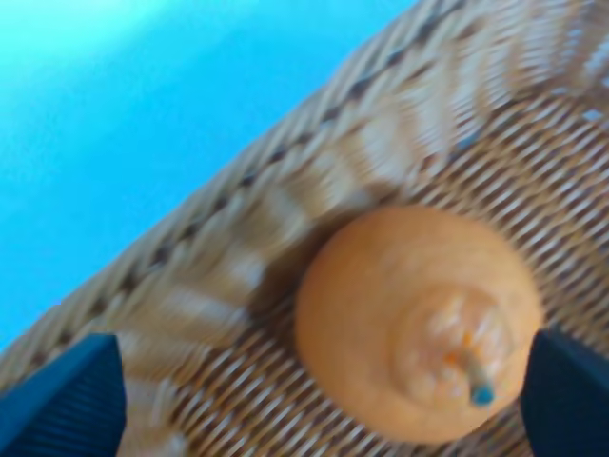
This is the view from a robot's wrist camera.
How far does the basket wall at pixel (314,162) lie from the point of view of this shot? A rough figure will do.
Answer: Looks like 0.17 m.
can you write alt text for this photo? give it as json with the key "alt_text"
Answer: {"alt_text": "a rounded orange object with a stubby stem in a woven basket, with dark gripper fingers on either side and a bright blue area beyond"}
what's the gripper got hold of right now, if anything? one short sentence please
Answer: it doesn't seem to be holding anything yet, its fingers are just open around a rounded orange object.
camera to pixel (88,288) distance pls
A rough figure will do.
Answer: Close to 0.16 m.
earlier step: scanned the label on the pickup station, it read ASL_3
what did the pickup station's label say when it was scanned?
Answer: it read ASL_3
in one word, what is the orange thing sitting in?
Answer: basket
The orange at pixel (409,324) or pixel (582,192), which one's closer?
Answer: The orange at pixel (409,324) is in front.
